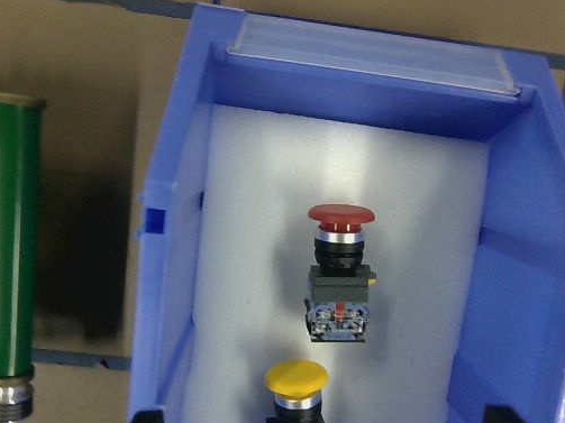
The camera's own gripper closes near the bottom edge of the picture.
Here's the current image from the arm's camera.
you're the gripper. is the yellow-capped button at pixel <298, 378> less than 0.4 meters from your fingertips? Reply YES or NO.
YES
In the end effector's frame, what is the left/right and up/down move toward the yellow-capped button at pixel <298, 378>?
0.003 meters left, 0.047 meters down
